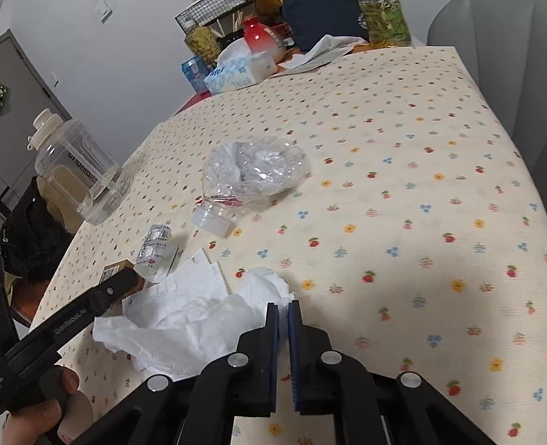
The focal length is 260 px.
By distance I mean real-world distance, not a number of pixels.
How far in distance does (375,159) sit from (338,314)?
5.23 inches

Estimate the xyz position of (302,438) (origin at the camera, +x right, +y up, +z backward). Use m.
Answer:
(0.014, -0.107, -0.096)

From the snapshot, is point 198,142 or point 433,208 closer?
point 433,208

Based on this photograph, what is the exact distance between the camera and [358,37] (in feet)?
1.459

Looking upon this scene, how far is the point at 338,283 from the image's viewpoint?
5.81 inches

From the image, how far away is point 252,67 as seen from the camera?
0.449 metres

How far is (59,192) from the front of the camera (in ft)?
1.130

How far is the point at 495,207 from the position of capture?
128 mm

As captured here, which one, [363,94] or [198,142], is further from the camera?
[198,142]

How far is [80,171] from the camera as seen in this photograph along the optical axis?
0.335 m

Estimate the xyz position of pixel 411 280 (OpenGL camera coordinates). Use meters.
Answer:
(0.078, -0.032, -0.128)

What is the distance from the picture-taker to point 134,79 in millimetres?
1020

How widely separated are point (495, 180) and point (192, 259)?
25.4 centimetres

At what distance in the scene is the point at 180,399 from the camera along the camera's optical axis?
2.40 inches

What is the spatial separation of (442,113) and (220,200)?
0.777 ft

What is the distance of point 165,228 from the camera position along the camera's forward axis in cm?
21.5

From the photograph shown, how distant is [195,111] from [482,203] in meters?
0.571

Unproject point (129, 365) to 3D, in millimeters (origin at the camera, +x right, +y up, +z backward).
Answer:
(-122, -116, -168)

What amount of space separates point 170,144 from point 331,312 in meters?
0.445

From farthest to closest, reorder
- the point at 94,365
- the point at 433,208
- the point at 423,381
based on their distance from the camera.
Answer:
the point at 94,365, the point at 433,208, the point at 423,381

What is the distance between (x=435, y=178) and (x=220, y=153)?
17.4cm

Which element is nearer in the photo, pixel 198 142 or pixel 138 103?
pixel 198 142

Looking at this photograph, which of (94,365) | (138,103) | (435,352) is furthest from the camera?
(138,103)
